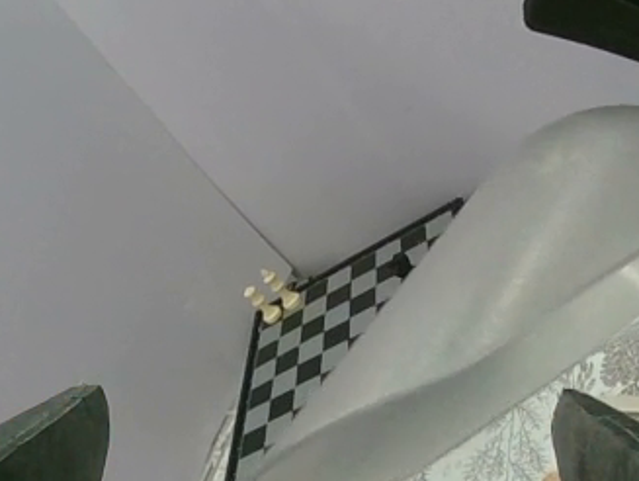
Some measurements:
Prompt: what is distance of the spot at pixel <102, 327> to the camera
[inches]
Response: 33.6 in or so.

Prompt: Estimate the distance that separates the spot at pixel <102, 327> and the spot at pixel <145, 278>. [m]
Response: Around 0.088 m.

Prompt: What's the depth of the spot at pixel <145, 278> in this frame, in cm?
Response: It's roughly 91.6 cm from the lens.

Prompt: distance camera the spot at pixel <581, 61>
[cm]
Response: The camera is 75.8 cm from the spot at pixel <581, 61>.

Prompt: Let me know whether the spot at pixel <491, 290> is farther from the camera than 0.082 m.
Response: yep

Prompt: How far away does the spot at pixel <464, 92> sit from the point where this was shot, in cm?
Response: Its depth is about 82.5 cm.

